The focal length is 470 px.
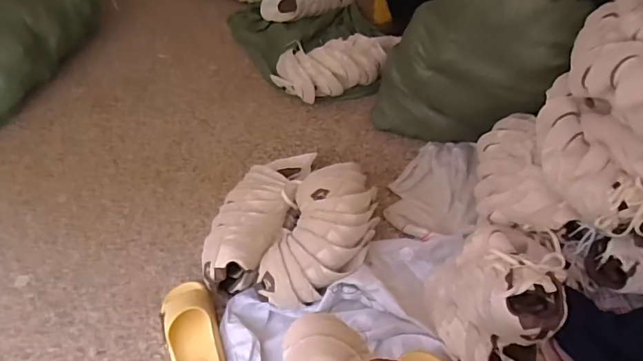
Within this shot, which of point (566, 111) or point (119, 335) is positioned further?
point (119, 335)

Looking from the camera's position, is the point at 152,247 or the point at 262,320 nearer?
the point at 262,320

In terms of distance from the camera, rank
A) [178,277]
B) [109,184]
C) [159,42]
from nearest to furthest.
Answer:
[178,277]
[109,184]
[159,42]

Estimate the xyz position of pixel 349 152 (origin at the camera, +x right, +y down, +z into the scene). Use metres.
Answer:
(0.079, -0.079, 1.332)

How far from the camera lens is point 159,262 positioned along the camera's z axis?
3.534 ft

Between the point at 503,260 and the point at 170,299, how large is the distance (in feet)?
2.12

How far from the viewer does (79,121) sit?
4.733 ft

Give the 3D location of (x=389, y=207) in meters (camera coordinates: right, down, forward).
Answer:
(0.171, 0.067, 1.181)

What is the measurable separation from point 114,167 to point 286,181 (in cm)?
53.7

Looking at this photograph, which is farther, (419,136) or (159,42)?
(159,42)

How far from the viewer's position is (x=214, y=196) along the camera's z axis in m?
1.21

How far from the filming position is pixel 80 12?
162.9 centimetres

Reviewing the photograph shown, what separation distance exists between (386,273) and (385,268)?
0.041ft

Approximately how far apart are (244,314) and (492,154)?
64.4 cm

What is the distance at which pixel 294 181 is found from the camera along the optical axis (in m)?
1.09

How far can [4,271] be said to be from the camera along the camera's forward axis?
3.458ft

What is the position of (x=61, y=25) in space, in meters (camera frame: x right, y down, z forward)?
(-0.866, -0.516, 1.565)

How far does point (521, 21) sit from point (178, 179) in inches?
35.81

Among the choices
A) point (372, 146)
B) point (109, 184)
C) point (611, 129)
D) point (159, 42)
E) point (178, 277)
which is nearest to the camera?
point (611, 129)

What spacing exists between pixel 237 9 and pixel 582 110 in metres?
1.50

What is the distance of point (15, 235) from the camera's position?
1125 millimetres

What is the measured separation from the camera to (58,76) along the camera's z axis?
1.55m

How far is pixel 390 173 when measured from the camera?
126.5cm
